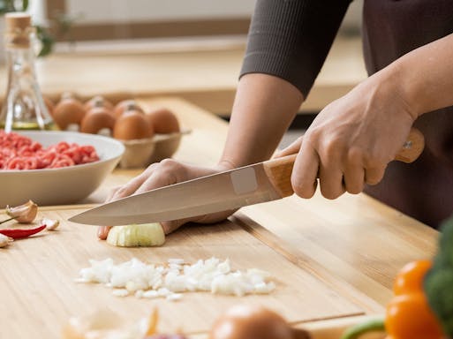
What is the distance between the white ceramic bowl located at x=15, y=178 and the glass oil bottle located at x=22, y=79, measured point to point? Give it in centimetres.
approx 29.2 centimetres
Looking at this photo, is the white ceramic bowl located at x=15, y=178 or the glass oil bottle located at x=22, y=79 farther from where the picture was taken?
My answer is the glass oil bottle.
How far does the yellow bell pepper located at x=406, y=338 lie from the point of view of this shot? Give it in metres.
Maybe 0.987 metres.
